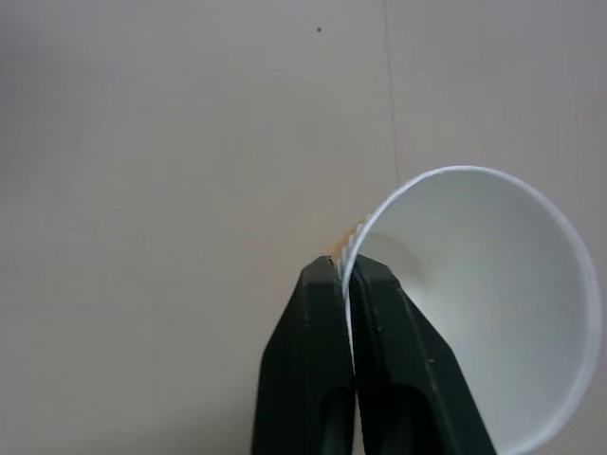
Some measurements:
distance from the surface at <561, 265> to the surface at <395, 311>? Close to 7.3 cm.
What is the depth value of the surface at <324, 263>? Roughly 8.2 cm.
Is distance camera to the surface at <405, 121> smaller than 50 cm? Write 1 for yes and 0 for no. 1
